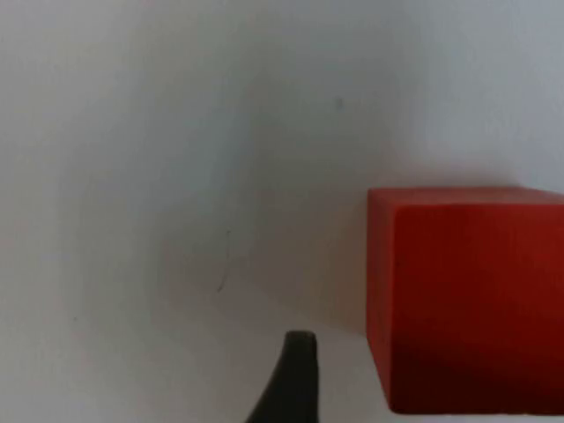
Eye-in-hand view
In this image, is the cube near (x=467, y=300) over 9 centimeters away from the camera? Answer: Yep.
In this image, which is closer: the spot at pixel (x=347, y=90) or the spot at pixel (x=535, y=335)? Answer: The spot at pixel (x=535, y=335) is the nearer one.
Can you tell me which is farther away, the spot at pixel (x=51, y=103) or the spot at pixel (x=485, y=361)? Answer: The spot at pixel (x=51, y=103) lies farther out.
